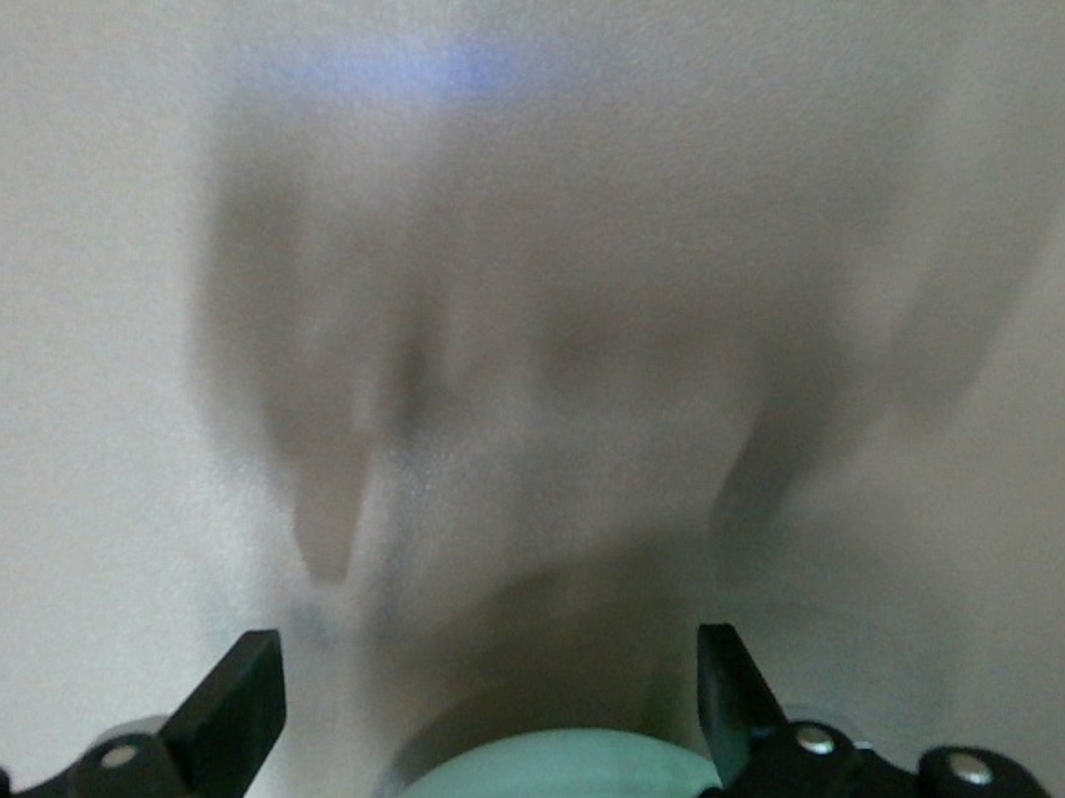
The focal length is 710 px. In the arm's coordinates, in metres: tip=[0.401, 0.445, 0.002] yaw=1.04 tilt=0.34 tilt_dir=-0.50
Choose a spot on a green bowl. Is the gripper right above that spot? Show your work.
Green bowl: at (554, 767)
Where the gripper would land: (493, 624)
Offset right in the image ~ 0.014 m
Offset up in the image ~ -0.024 m
Image right, in the arm's axes = (cos(yaw), sin(yaw)) = (cos(1.04), sin(1.04)) = (0.506, 0.862)
Image up, in the arm's axes = (-sin(yaw), cos(yaw)) = (-0.862, 0.506)
Move = offset right * image right + offset up * image up = 0.014 * (0.506, 0.862) + (-0.024) * (-0.862, 0.506) = (0.028, 0.000) m
Goal = tip + move = (0.401, 0.445) + (0.028, 0.000) = (0.429, 0.445) m
Length of the move = sqrt(0.028**2 + 0.000**2) = 0.028 m
Lined up (within 0.02 m)? 0.028 >= 0.02, so no
